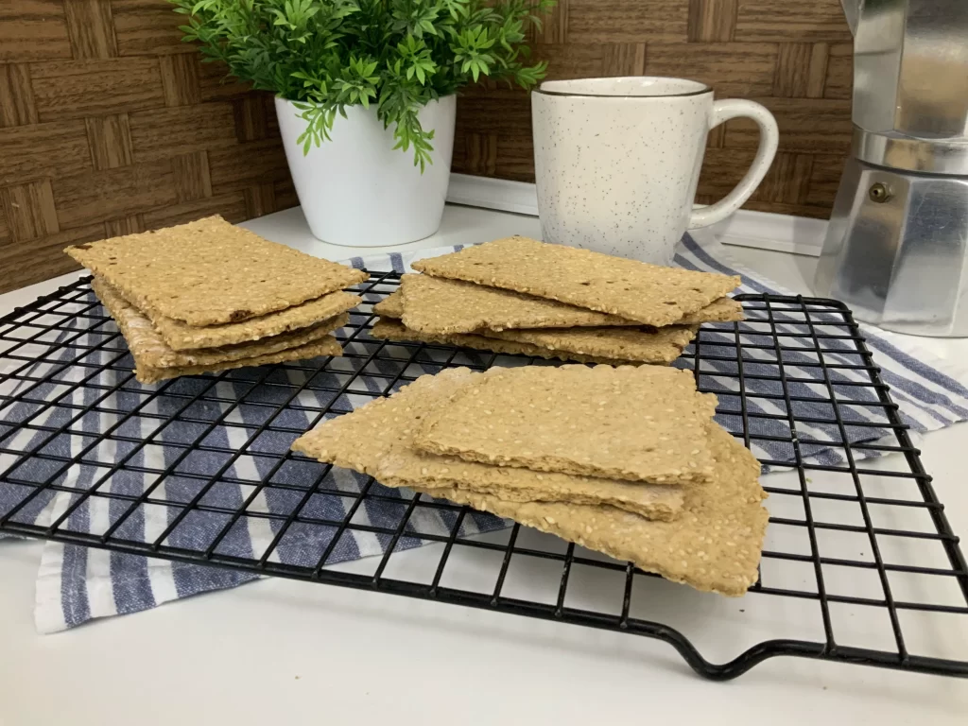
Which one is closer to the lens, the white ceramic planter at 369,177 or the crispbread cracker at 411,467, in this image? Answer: crispbread cracker
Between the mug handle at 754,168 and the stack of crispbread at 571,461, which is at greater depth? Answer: mug handle
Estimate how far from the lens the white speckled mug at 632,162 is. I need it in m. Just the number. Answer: 0.539
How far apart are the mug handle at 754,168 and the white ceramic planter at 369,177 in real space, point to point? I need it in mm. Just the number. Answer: 199
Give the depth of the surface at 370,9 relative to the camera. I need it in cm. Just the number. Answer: 56.2
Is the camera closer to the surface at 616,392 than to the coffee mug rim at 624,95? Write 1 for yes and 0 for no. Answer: 1
